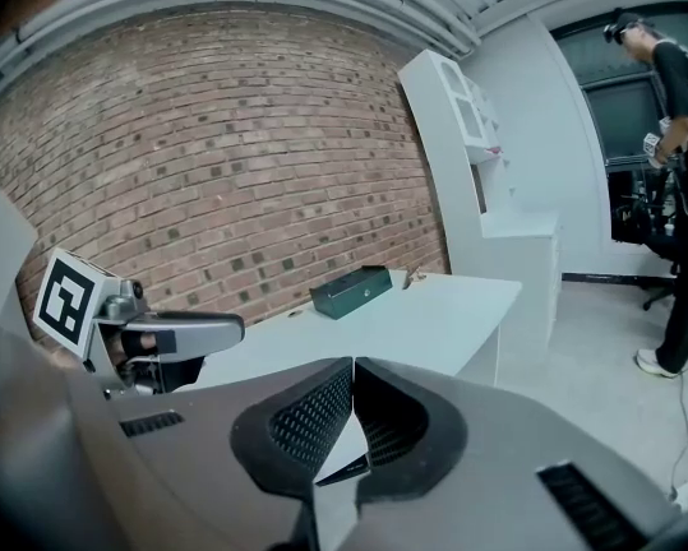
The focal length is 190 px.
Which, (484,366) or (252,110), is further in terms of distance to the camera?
(252,110)

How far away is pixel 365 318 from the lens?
516mm

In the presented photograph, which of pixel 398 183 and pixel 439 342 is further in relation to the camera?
pixel 398 183

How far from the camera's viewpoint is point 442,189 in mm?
997

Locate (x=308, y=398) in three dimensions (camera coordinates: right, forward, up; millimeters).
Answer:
(-15, 70, -49)

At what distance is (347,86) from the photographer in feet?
2.523

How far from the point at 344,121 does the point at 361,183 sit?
0.334 m

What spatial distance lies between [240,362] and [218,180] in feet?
2.025

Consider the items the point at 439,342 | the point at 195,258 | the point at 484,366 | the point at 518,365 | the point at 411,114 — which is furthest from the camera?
the point at 411,114

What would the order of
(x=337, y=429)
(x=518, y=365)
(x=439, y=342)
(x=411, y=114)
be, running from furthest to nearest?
1. (x=411, y=114)
2. (x=518, y=365)
3. (x=439, y=342)
4. (x=337, y=429)

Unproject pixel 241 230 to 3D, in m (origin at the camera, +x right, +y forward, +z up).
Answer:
(-0.378, 0.656, 0.163)

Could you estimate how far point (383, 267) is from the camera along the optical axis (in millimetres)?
665

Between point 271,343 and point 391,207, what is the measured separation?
84.9cm

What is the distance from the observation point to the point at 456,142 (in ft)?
2.633

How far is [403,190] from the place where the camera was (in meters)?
1.002

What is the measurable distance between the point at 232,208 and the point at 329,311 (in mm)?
510

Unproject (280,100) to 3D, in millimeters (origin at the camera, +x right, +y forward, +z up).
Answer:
(-293, 636, 761)

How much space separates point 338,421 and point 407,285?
0.587m

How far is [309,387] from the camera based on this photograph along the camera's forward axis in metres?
0.075

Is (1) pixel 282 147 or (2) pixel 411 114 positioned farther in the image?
(2) pixel 411 114

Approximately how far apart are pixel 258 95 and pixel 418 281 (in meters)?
1.013

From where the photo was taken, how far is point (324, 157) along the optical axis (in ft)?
2.526

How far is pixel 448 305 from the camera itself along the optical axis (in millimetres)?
440
